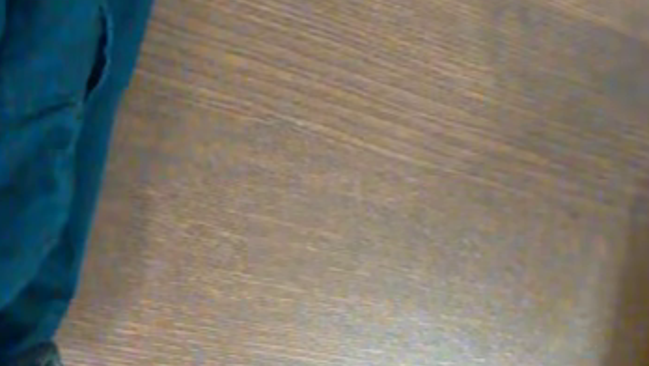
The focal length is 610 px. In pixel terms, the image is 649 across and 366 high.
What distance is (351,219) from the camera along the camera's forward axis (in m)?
0.303

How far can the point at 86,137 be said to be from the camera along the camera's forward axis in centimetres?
25.9

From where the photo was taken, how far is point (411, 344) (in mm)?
311

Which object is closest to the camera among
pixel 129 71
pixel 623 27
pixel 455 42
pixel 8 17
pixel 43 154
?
pixel 8 17

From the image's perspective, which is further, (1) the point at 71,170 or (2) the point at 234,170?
(2) the point at 234,170

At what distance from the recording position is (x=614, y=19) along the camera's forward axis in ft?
1.103

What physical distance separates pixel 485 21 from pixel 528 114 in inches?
2.21

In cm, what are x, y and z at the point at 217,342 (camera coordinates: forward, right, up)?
(29.0, -4.9, -7.4)

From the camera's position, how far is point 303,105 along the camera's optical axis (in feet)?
0.975

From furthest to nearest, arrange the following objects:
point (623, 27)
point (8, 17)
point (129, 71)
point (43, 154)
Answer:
1. point (623, 27)
2. point (129, 71)
3. point (43, 154)
4. point (8, 17)

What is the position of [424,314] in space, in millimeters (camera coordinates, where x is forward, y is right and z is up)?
(312, 52, -68)

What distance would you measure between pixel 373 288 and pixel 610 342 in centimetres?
14.7

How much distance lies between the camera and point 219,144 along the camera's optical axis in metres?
0.289

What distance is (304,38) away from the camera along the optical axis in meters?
0.297

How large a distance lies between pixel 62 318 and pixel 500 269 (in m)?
0.214

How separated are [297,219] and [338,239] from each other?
0.023 metres

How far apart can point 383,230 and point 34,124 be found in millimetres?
166

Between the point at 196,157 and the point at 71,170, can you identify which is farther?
the point at 196,157

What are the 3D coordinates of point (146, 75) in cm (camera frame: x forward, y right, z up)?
(28.2, -8.1, 4.9)

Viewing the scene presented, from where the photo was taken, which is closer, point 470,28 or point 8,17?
point 8,17

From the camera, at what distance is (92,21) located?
0.211 meters

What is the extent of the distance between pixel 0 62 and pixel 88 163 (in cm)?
7.1

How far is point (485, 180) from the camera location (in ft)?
1.048
